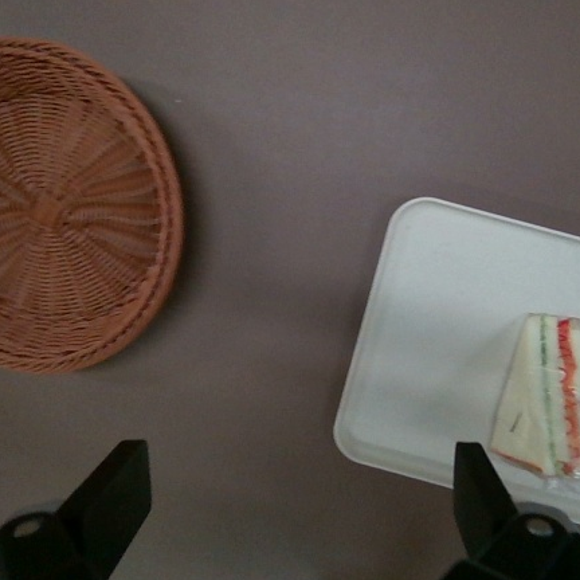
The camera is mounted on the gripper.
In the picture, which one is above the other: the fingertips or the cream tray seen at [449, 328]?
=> The cream tray seen at [449, 328]
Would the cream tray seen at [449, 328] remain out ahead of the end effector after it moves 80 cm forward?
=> No
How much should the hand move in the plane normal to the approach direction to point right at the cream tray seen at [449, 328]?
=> Right by 11.2 cm, down by 4.7 cm
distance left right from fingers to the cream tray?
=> Right by 11.2 cm
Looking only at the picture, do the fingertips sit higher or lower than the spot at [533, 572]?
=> Higher
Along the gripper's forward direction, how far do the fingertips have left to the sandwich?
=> Approximately 26.1 cm
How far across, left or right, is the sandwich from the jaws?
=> Right by 18.5 cm
